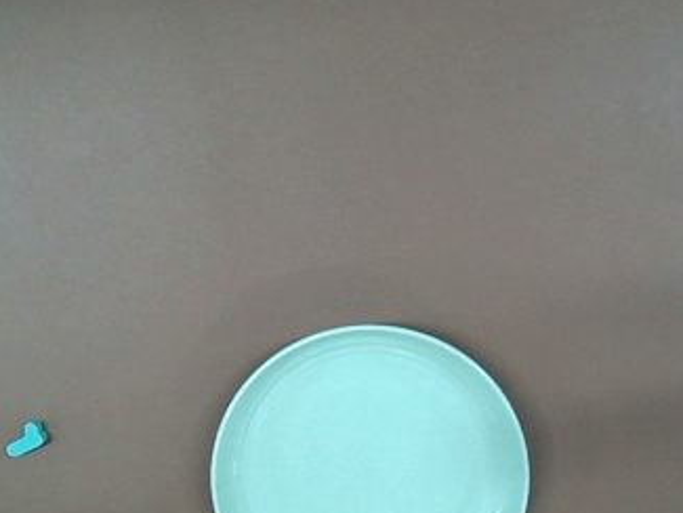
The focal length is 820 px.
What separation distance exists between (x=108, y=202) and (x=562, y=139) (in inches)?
11.16

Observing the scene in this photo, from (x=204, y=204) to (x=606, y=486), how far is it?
1.030ft

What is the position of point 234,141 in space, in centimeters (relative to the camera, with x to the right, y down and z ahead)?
(-6.6, -6.9, 51.1)

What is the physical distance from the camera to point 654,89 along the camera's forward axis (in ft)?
1.629

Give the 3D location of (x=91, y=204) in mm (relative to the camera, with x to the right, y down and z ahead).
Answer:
(-156, -31, 518)

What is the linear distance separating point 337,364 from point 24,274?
0.207m

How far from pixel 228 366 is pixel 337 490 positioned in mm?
107

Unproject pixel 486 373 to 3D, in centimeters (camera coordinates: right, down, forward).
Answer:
(9.2, 7.5, 51.1)

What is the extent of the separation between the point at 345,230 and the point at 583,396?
0.185 meters

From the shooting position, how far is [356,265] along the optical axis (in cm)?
51.2

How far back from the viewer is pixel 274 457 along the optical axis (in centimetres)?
51.7

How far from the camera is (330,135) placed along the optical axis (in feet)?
1.667

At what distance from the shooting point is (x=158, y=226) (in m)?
0.517

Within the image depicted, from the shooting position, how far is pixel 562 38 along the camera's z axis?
0.498 metres

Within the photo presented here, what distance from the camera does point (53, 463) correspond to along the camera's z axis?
20.86 inches

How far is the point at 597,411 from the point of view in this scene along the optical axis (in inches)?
20.05

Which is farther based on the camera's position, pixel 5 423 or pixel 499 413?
pixel 5 423

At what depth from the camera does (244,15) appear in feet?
1.663

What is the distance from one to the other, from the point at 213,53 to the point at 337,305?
0.171 meters
